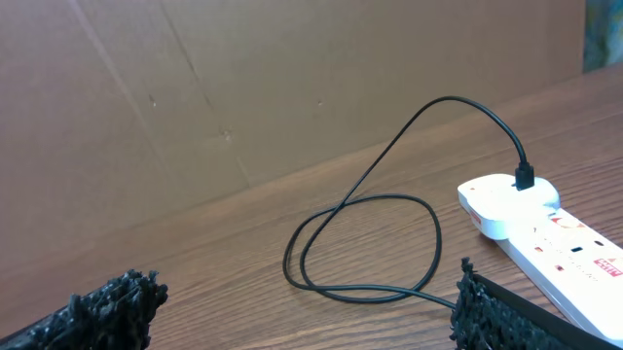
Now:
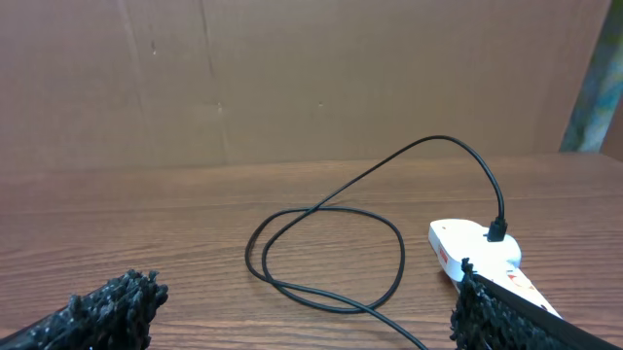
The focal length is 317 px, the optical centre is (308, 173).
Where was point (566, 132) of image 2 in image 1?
[584, 51]
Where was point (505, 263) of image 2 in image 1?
[543, 208]
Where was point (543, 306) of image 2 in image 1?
[598, 242]
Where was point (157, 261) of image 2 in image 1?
[205, 296]
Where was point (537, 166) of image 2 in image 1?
[562, 96]
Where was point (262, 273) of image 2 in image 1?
[303, 282]
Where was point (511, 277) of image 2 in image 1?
[555, 220]
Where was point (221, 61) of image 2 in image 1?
[215, 93]
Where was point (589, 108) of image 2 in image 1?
[603, 17]
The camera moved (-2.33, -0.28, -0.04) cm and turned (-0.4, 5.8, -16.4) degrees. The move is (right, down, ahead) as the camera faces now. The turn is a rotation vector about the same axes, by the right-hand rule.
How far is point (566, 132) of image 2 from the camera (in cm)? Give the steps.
Same point in image 1: (584, 51)
Lens distortion: small
With the camera's turn undone = (584, 51) rotated by (0.4, -5.8, 16.4) degrees = (554, 131)
Parallax in x = 554 - 566 = -12 px
Pixels from centre = 554 - 308 = 246 px
Depth = (focal length * move right - pixels from centre * move ahead) / parallax = (317 * (-2.33) - 246 * (-0.04)) / (-12) = (-738.61 - (-9.84)) / (-12) = -728.77 / (-12) = 60.7 cm
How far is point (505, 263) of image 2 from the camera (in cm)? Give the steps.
Same point in image 1: (543, 208)
Lens distortion: small
With the camera's turn undone = (543, 208) rotated by (0.4, -5.8, 16.4) degrees = (479, 260)
Parallax in x = 479 - 505 = -26 px
Pixels from centre = 479 - 308 = 171 px
Depth = (focal length * move right - pixels from centre * move ahead) / parallax = (317 * (-2.33) - 171 * (-0.04)) / (-26) = (-738.61 - (-6.84)) / (-26) = -731.77 / (-26) = 28.1 cm
